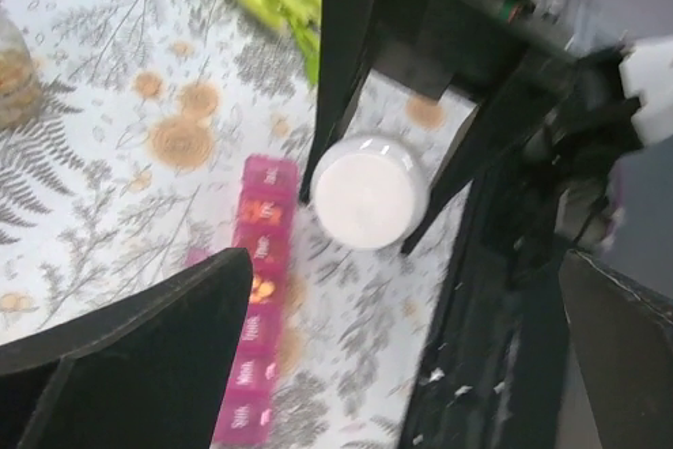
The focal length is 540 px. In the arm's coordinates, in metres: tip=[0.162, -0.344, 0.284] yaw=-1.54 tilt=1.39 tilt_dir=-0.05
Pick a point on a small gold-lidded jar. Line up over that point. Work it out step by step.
Small gold-lidded jar: pixel (15, 94)
Spot straight below the gripper: (260, 386)
Offset right in the image ≈ -0.184 m
Offset up in the image ≈ 0.165 m
Image right, in the arm's axes = (cos(yaw), sin(yaw)) = (cos(-1.54), sin(-1.54)) = (0.031, -1.000)
Image up, in the arm's axes = (-sin(yaw), cos(yaw)) = (1.000, 0.031)
Move = offset right × image right + offset up × image up = -0.184 × (0.031, -1.000) + 0.165 × (1.000, 0.031) = (0.159, 0.189) m
Goal = tip + move = (0.162, -0.344) + (0.159, 0.189) = (0.321, -0.155) m
Distance to move = √(0.159² + 0.189²) = 0.247 m
Lined up already (within 0.02 m)? 0.247 ≥ 0.02, so no
